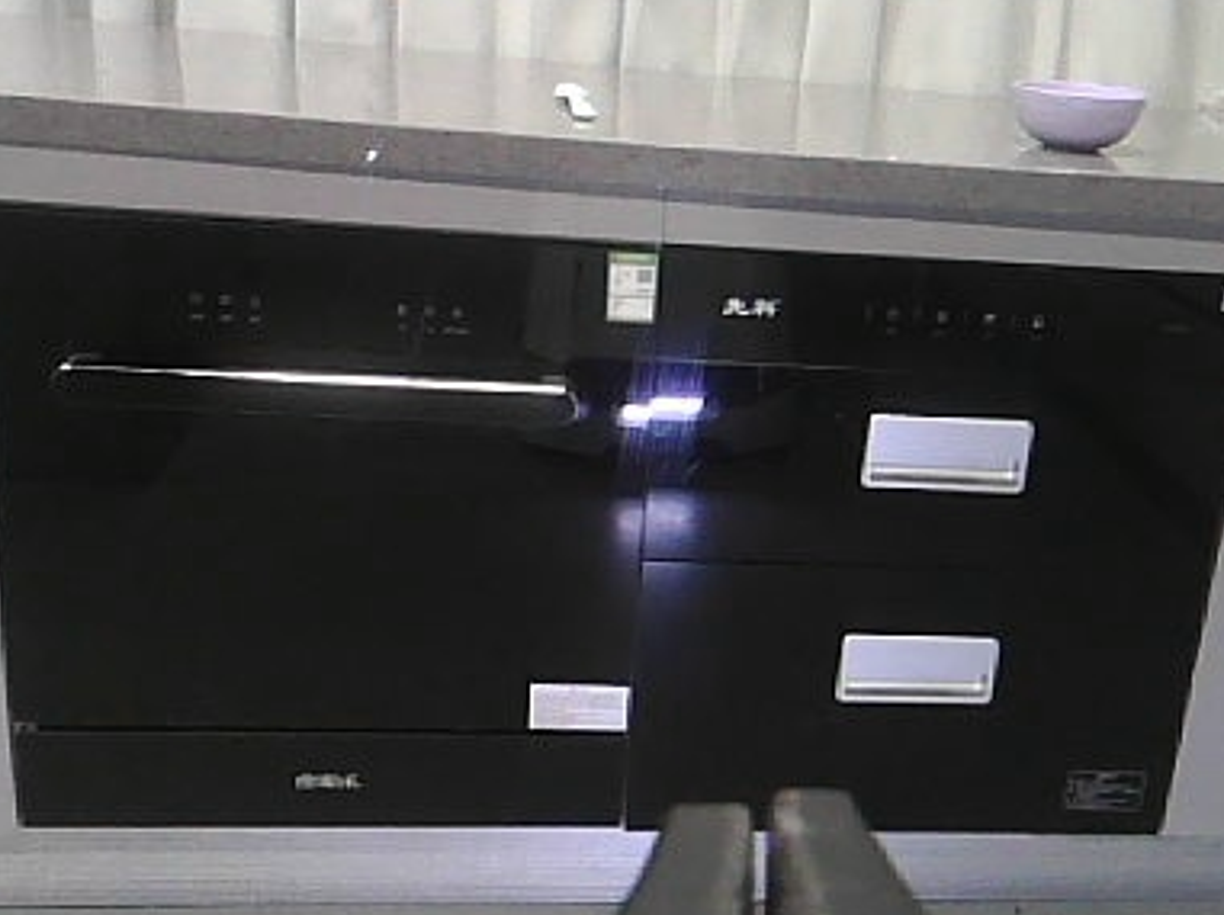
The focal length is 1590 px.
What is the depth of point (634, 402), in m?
1.471
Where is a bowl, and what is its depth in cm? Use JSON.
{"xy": [1074, 113], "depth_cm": 150.6}
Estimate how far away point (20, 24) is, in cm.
176.5
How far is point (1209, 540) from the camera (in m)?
1.600
